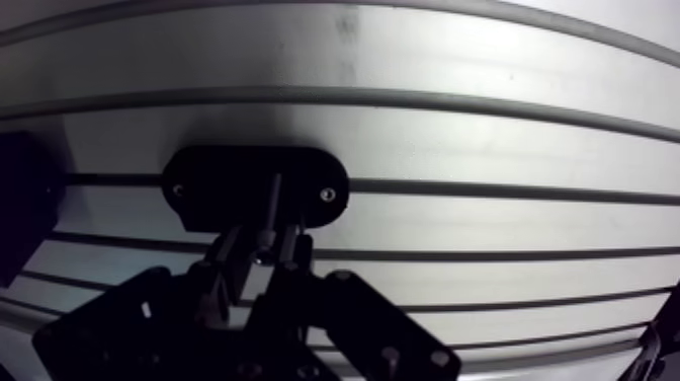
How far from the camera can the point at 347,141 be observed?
196 mm

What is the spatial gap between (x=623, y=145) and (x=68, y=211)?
0.370 metres

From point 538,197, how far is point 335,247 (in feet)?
0.424

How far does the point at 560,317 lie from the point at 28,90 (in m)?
0.423

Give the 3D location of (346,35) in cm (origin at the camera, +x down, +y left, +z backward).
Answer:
(-7.5, -0.5, -16.6)

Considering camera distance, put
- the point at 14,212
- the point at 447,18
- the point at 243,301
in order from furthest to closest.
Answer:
the point at 243,301, the point at 14,212, the point at 447,18

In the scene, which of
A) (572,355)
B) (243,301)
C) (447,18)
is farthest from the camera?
(572,355)

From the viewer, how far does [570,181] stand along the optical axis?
0.205 m

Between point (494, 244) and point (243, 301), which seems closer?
point (494, 244)

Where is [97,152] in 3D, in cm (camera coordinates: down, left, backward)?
(-2.9, 14.3, -20.0)

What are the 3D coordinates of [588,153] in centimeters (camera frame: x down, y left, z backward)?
(-2.8, -15.0, -19.4)

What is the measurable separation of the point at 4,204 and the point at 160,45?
0.454 feet

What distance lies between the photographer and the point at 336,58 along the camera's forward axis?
17.2cm

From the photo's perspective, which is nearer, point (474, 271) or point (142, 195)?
point (142, 195)

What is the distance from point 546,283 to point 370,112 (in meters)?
0.185

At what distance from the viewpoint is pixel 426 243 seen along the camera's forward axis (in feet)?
0.759

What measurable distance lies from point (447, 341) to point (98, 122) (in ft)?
0.961

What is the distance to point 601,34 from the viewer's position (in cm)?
16.1

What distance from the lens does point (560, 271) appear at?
24.6 cm

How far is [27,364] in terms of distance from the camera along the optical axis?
34.3 centimetres

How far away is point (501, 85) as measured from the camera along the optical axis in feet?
0.576

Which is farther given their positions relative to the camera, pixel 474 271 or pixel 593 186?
pixel 474 271

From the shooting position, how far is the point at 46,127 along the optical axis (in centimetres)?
19.0
